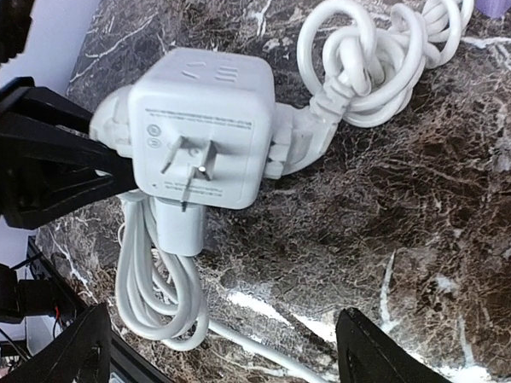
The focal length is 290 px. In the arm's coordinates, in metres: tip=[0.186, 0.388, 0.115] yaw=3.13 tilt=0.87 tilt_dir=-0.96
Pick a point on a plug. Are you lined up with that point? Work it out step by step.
Plug: pixel (181, 225)
Going straight down, the gripper lands at: (325, 286)
Offset right in the image ≈ -0.044 m
Offset up in the image ≈ 0.039 m
Image right, in the arm's axes = (cos(yaw), sin(yaw)) = (cos(3.13), sin(3.13)) = (-1.000, 0.012)
Image up, in the arm's axes = (-sin(yaw), cos(yaw)) = (-0.012, -1.000)
Move = offset right × image right + offset up × image up = -0.044 × (-1.000, 0.012) + 0.039 × (-0.012, -1.000) = (0.044, -0.040) m
Goal = tip + move = (0.186, 0.388) + (0.044, -0.040) = (0.230, 0.348) m
Length of the move = √(0.044² + (-0.040)²) = 0.059 m
Lined up (within 0.02 m)? 0.059 ≥ 0.02, so no
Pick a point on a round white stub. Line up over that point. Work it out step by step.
Round white stub: pixel (102, 125)
Going straight down, the gripper lands at: (325, 286)
Offset right in the image ≈ -0.054 m
Offset up in the image ≈ 0.081 m
Image right, in the arm's axes = (cos(yaw), sin(yaw)) = (cos(3.13), sin(3.13)) = (-1.000, 0.012)
Image up, in the arm's axes = (-sin(yaw), cos(yaw)) = (-0.012, -1.000)
Move = offset right × image right + offset up × image up = -0.054 × (-1.000, 0.012) + 0.081 × (-0.012, -1.000) = (0.053, -0.082) m
Goal = tip + move = (0.186, 0.388) + (0.053, -0.082) = (0.239, 0.306) m
Length of the move = √(0.053² + (-0.082)²) = 0.098 m
Lined up before the move (within 0.02 m)? 0.098 ≥ 0.02, so no
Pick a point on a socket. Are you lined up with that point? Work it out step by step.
Socket: pixel (202, 101)
Going straight down, the gripper lands at: (325, 286)
Offset right in the image ≈ -0.002 m
Offset up in the image ≈ 0.079 m
Image right, in the arm's axes = (cos(yaw), sin(yaw)) = (cos(3.13), sin(3.13)) = (-1.000, 0.012)
Image up, in the arm's axes = (-sin(yaw), cos(yaw)) = (-0.012, -1.000)
Move = offset right × image right + offset up × image up = -0.002 × (-1.000, 0.012) + 0.079 × (-0.012, -1.000) = (0.001, -0.079) m
Goal = tip + move = (0.186, 0.388) + (0.001, -0.079) = (0.187, 0.309) m
Length of the move = √(0.001² + (-0.079)²) = 0.079 m
Lined up (within 0.02 m)? 0.079 ≥ 0.02, so no
